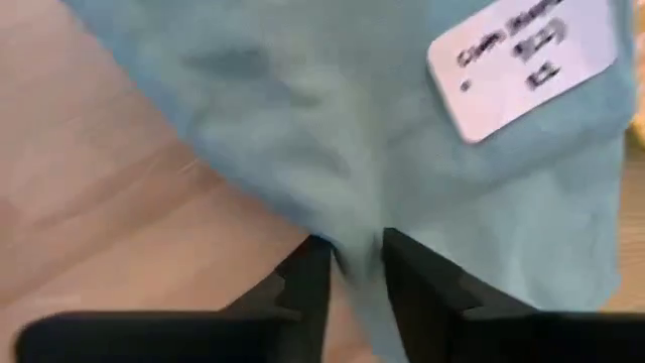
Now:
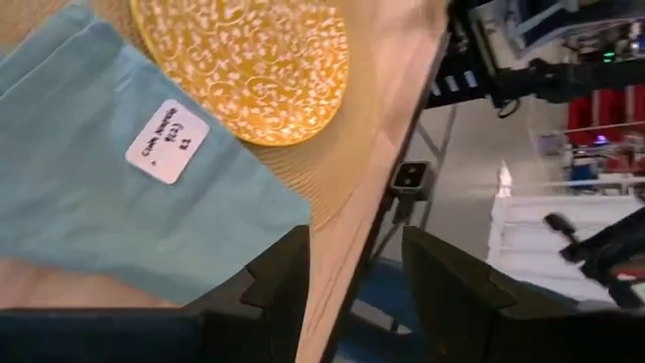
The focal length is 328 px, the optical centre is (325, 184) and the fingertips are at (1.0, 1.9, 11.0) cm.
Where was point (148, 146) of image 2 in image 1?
[478, 46]
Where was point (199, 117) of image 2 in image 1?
[610, 28]
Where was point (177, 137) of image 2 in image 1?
[538, 54]
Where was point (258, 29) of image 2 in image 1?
out of view
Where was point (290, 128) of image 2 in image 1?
out of view
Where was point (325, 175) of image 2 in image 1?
out of view
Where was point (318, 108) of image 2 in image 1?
out of view
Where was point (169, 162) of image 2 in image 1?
[491, 100]
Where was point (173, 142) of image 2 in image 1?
[524, 62]
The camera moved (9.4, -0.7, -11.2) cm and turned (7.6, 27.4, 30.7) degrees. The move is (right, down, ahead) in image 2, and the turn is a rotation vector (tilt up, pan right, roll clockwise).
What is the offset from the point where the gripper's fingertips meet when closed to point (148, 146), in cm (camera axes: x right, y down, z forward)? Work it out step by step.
Same point in image 1: (478, 46)
Lens distortion: small
Without the rotation = (478, 46) rotated by (-7.6, -27.4, -30.7) degrees = (245, 86)
Disparity in x = 245 − 148 = 97 px
Pixels from centre = 245 − 325 = -80 px
Depth = (focal length × move right − pixels from centre × move ahead) / disparity = (328 × 9.4 − (-80) × (-11.2)) / 97 = (3083.2 − 896) / 97 = 2187.2 / 97 = 22.5 cm
Right of the camera = (x − centre x) × depth / focal length = (148 − 325) × 22.5 / 328 = -12.1 cm
Down from the camera = (y − centre y) × depth / focal length = (146 − 184) × 22.5 / 328 = -2.6 cm
From the fingertips = (right, down, depth) − fingertips = (-12.1, -2.6, 22.5) − (1.0, 1.9, 11.0) = (-13.1, -4.5, 11.5) cm
Between the fingers? no
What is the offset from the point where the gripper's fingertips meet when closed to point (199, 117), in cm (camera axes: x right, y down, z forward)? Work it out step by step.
Same point in image 1: (610, 28)
Lens distortion: small
Without the rotation = (610, 28) rotated by (-7.6, -27.4, -30.7) degrees = (326, 41)
Disparity in x = 326 − 199 = 127 px
Pixels from centre = 326 − 325 = 1 px
Depth = (focal length × move right − pixels from centre × move ahead) / disparity = (328 × 9.4 − 1 × (-11.2)) / 127 = (3083.2 − (-11.2)) / 127 = 3094.4 / 127 = 24.4 cm
Right of the camera = (x − centre x) × depth / focal length = (199 − 325) × 24.4 / 328 = -9.4 cm
Down from the camera = (y − centre y) × depth / focal length = (117 − 184) × 24.4 / 328 = -5.0 cm
From the fingertips = (right, down, depth) − fingertips = (-9.4, -5.0, 24.4) − (1.0, 1.9, 11.0) = (-10.4, -6.9, 13.4) cm
Between the fingers? no
